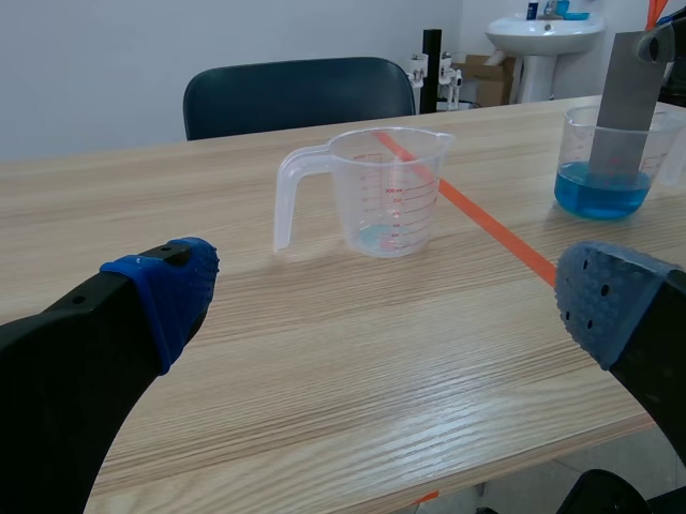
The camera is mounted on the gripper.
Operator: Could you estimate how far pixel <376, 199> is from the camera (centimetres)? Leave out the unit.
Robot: 32.4
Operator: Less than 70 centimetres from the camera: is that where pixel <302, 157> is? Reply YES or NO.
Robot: YES
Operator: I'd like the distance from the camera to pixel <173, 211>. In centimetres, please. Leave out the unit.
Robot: 44.6
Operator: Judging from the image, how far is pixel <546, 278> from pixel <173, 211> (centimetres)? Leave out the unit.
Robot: 36.5
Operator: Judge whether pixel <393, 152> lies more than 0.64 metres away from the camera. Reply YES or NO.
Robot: NO
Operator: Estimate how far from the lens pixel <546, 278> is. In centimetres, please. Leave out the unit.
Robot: 32.0
